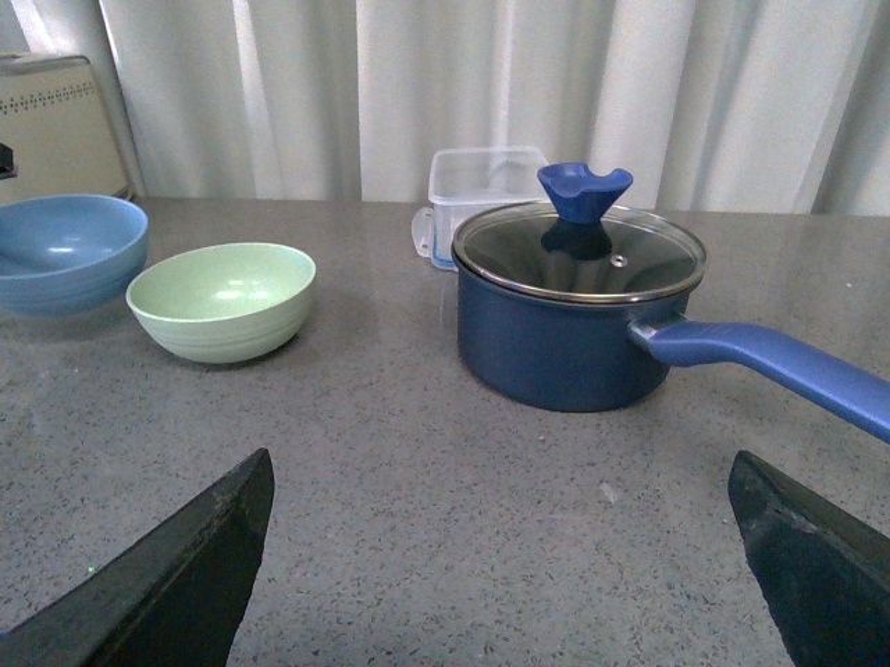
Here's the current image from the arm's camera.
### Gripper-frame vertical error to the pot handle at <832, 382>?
For the arm to point straight at the pot handle at <832, 382>, its up/down shift in the gripper's own frame is 6.6 centimetres down.

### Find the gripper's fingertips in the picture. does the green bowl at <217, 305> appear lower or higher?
The green bowl at <217, 305> is higher in the picture.

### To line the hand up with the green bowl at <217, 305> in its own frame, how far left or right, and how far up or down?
Aligning the claw with the green bowl at <217, 305> in the end effector's frame takes 20.3 centimetres left and 14.0 centimetres down.

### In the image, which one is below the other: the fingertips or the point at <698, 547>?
The point at <698, 547> appears below the fingertips in the image.

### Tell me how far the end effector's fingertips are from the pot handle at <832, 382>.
The gap from the gripper tips to the pot handle at <832, 382> is around 21.1 centimetres.

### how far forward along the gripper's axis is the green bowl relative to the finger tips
Along the gripper's pointing direction, the green bowl lies ahead of the fingertips by 34.6 centimetres.

